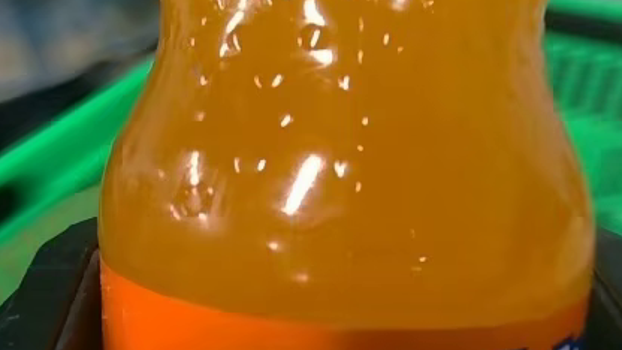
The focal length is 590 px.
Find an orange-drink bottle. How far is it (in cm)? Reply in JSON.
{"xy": [349, 178], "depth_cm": 5.9}
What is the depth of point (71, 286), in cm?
6.9
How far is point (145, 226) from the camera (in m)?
0.062
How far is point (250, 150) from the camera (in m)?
0.061
